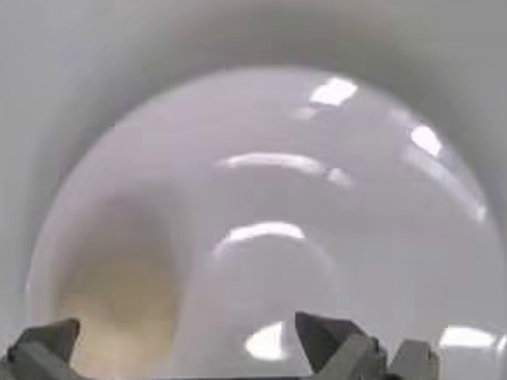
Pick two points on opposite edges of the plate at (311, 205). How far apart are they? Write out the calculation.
Physical size ≈ 29.6 cm
Opposite edges: (57, 198), (504, 272)
Size in the image = √((504 - 57)² + (272 - 198)²) = 453 px
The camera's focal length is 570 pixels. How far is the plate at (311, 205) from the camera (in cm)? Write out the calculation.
Distance = focal length · physical size / size in the image = 570 · 29.6 / 453 = 37.2 cm
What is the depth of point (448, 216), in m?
0.376
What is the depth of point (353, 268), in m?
0.390
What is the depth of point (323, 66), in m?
0.386
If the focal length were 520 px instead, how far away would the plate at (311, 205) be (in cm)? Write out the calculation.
Distance = focal length · physical size / size in the image = 520 · 29.6 / 453 = 34.0 cm
